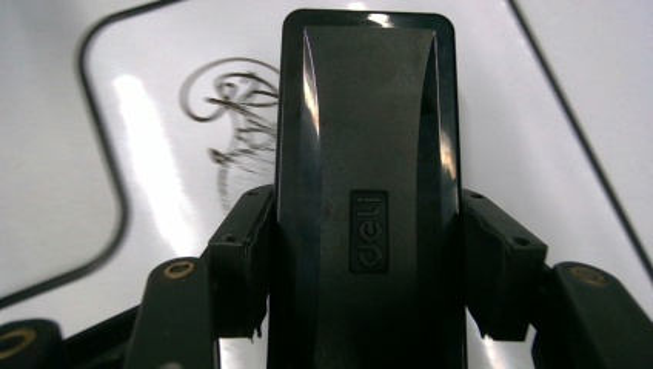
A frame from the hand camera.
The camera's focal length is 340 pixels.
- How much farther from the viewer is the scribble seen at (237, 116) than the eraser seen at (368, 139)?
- Looks like 4.0cm.
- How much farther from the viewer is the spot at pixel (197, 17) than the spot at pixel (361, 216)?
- Looks like 4.8cm.
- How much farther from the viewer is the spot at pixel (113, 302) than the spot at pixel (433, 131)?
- Looks like 2.8cm.
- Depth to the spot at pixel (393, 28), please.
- It's 8.1cm away.
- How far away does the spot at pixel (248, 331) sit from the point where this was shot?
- 6.6cm or so.
